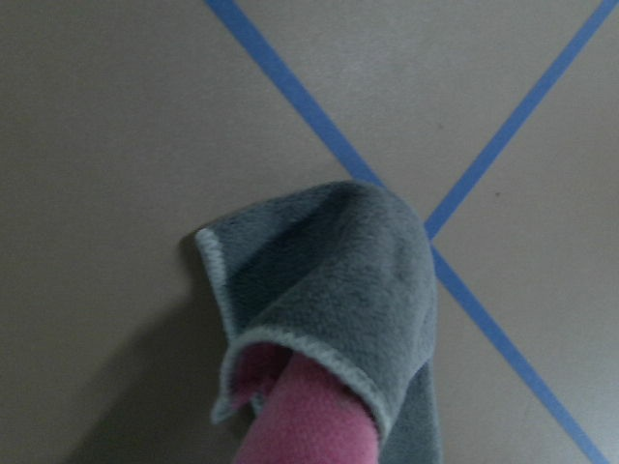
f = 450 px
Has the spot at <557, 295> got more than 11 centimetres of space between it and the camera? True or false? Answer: true
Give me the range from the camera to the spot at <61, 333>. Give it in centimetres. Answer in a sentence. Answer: Seen from the camera, the spot at <61, 333> lies at a depth of 16 centimetres.
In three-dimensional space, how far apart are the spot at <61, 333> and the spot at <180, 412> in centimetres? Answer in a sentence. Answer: The spot at <61, 333> and the spot at <180, 412> are 6 centimetres apart.
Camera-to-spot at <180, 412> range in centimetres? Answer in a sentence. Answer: Along the camera's viewing axis, the spot at <180, 412> is 18 centimetres out.
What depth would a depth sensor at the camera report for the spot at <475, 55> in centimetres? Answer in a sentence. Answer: The depth of the spot at <475, 55> is 24 centimetres.
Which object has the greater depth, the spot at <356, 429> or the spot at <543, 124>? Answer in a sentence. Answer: As for the spot at <356, 429> and the spot at <543, 124>, the farther away is the spot at <543, 124>.
